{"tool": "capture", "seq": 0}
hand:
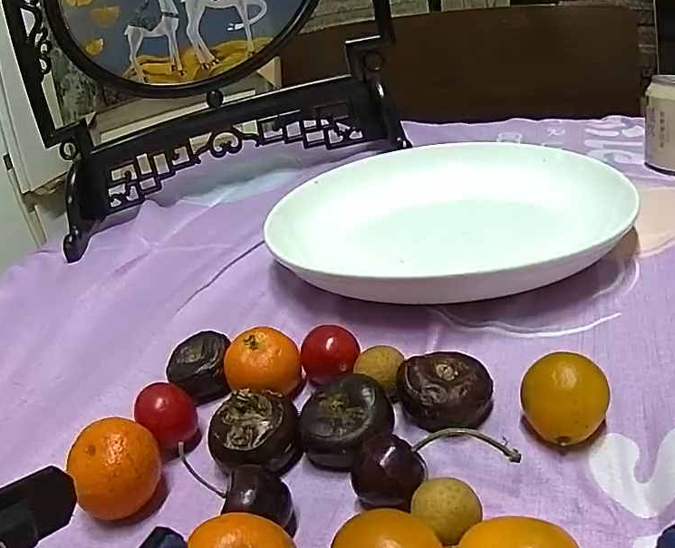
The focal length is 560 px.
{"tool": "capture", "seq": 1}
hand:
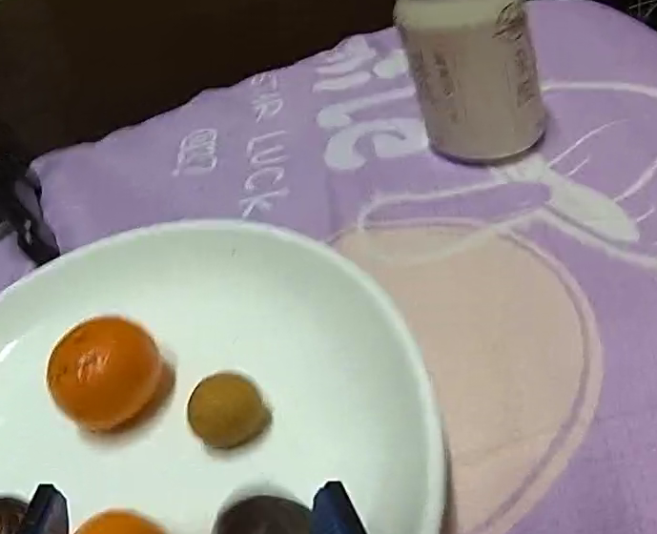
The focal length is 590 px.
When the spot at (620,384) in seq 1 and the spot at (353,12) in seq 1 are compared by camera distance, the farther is the spot at (353,12) in seq 1.
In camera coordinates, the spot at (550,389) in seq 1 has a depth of eighteen centimetres.
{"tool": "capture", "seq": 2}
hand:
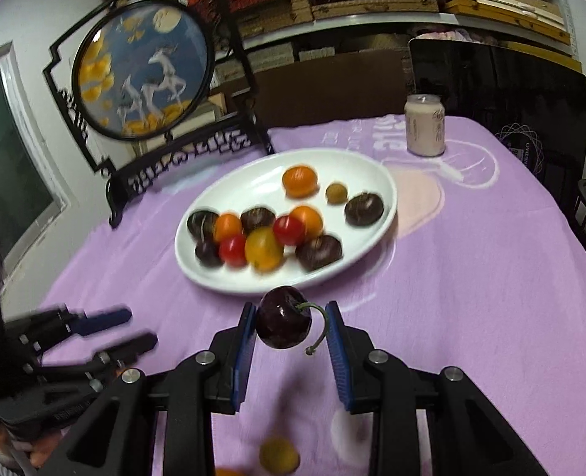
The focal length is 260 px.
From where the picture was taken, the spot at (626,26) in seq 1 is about thirty-five centimetres away.
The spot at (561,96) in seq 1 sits thirty centimetres from the camera.
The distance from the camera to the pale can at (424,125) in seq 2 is thirty-one centimetres.
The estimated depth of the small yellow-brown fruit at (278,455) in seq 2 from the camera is eleven centimetres.
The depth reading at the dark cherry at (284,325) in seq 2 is eleven centimetres.
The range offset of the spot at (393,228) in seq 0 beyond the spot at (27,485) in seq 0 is twenty-eight centimetres.
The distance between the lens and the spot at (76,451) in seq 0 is twenty-one centimetres.
